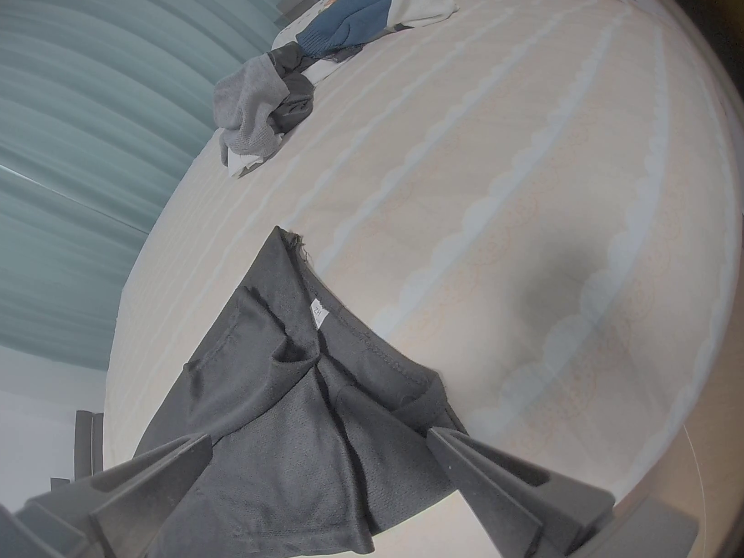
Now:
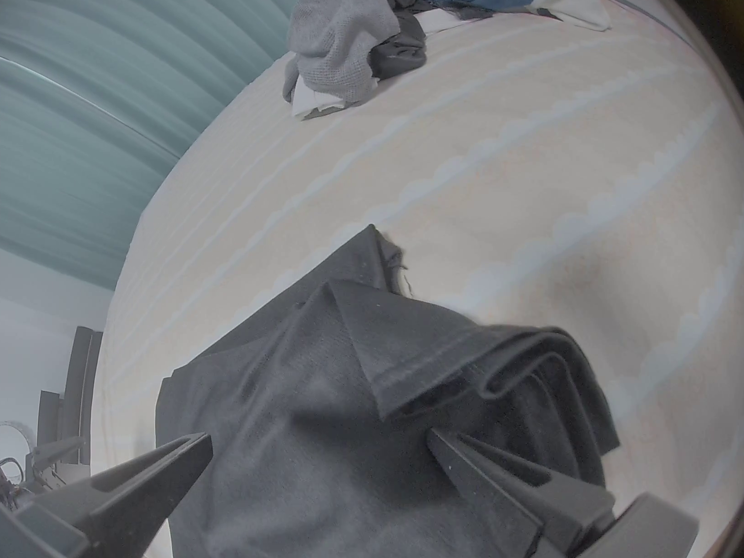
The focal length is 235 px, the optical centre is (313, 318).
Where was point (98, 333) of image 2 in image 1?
[98, 414]
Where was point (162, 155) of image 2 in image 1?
[132, 232]
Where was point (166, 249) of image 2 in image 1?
[152, 305]
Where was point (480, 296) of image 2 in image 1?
[343, 239]
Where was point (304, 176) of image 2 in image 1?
[243, 216]
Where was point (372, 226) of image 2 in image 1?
[277, 227]
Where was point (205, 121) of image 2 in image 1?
[165, 196]
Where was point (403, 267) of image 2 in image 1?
[302, 244]
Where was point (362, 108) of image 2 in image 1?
[274, 158]
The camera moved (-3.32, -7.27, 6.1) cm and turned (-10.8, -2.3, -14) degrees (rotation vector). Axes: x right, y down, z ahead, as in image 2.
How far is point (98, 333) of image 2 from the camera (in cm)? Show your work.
Same point in image 1: (98, 414)
Lens distortion: too large to triangulate
Depth by eye ~ 176.1 cm
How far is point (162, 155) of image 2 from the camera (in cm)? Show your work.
Same point in image 1: (132, 232)
Lens distortion: too large to triangulate
Depth by eye ~ 110.0 cm
